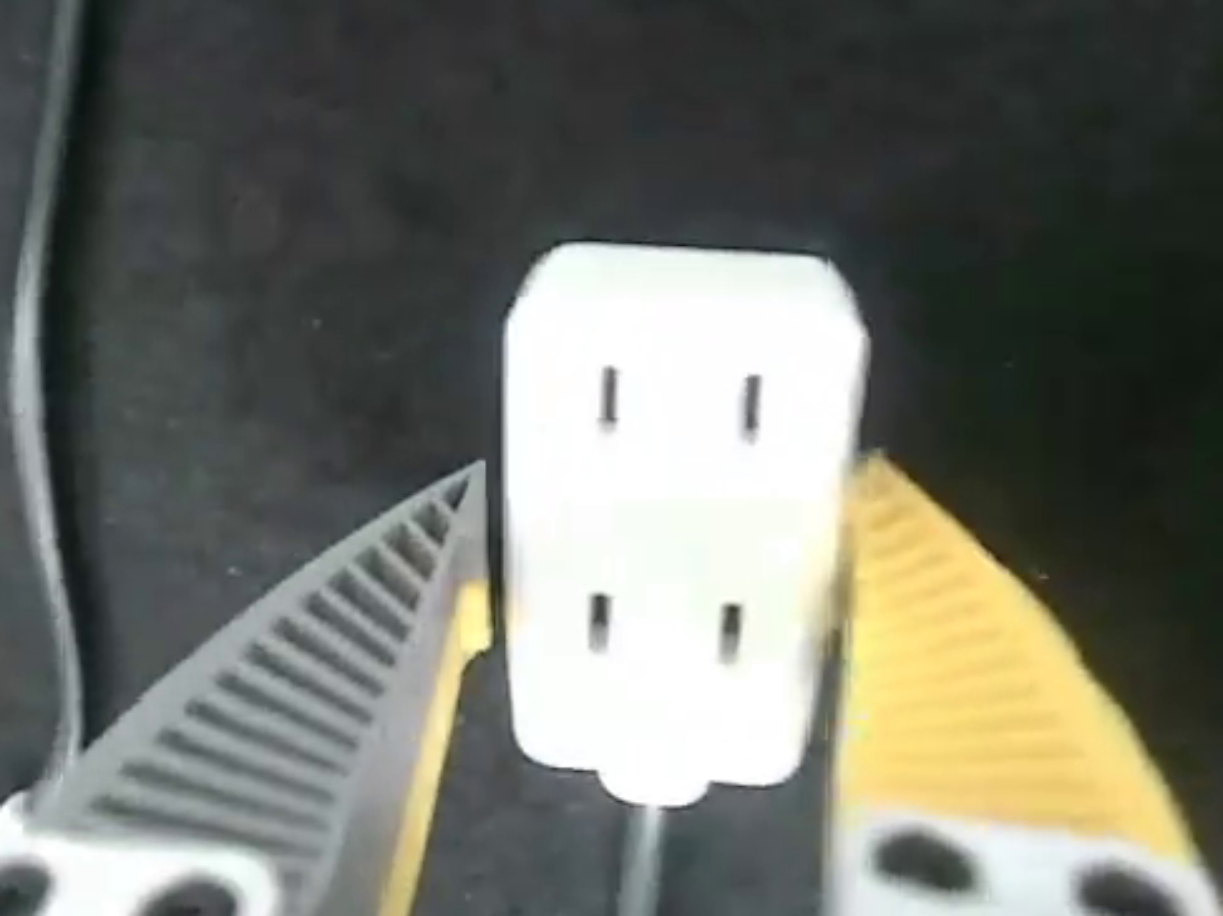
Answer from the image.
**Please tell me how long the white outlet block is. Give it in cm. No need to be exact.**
6

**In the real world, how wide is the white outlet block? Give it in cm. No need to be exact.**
4

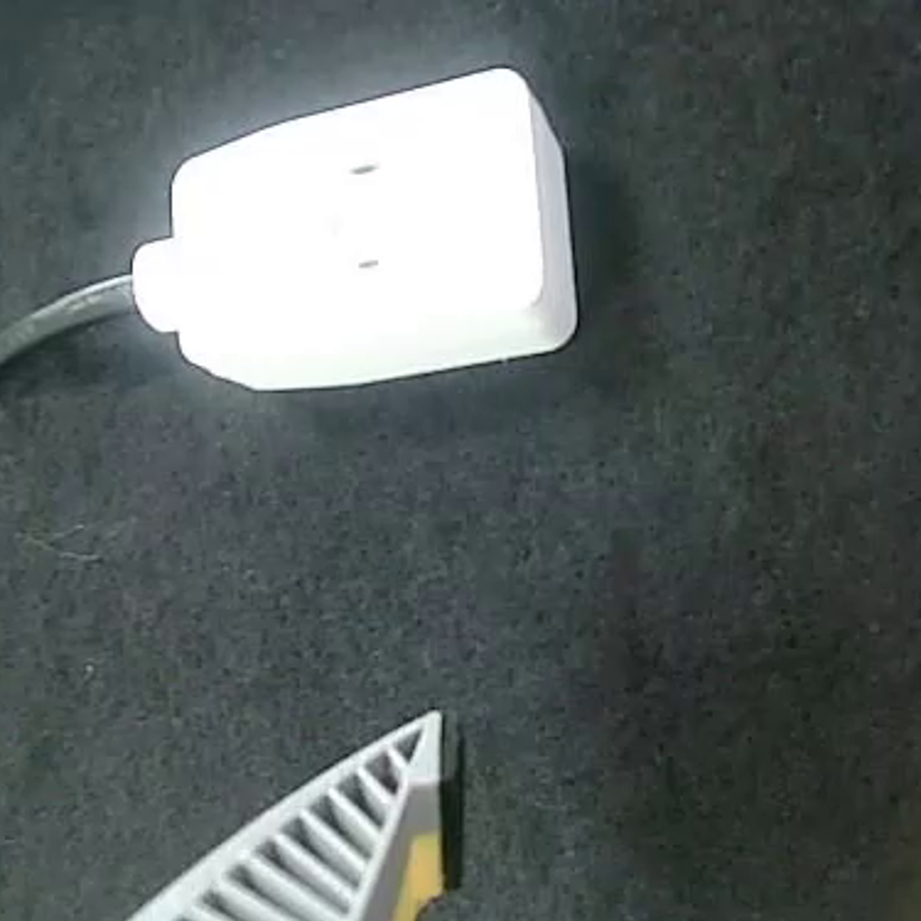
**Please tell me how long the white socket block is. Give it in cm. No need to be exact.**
5

